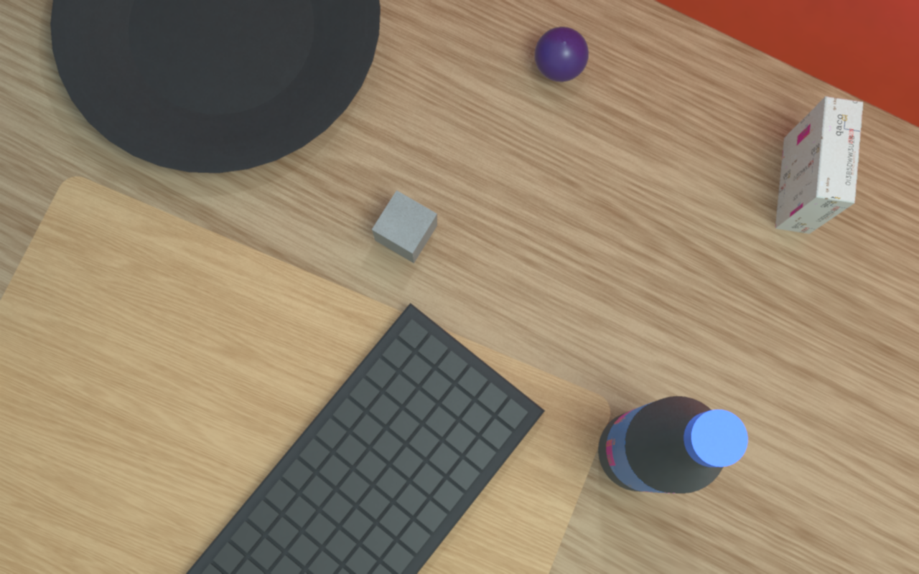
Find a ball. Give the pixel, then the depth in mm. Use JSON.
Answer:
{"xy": [561, 54], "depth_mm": 780}

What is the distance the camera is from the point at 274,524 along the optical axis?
737 millimetres

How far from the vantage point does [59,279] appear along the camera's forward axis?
2.567ft

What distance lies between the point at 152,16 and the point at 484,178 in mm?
300

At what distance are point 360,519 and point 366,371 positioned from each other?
108 millimetres

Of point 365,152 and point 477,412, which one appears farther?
point 365,152

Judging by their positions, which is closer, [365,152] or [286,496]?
[286,496]

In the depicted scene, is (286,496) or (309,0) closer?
(286,496)

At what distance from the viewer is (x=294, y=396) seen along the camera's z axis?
768mm

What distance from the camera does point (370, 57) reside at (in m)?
0.80

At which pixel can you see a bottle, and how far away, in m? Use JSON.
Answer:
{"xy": [670, 445], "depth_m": 0.583}

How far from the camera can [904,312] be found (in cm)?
78.8

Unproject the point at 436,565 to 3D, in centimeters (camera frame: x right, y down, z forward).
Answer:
(-1.7, 20.4, 74.6)

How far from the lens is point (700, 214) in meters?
0.80

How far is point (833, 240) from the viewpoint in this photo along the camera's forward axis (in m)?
0.80

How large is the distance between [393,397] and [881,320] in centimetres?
38.1

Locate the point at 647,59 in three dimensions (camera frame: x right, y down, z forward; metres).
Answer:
(0.152, -0.185, 0.824)

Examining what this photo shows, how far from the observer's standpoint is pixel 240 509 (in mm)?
739

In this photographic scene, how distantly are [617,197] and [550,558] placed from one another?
0.926 ft
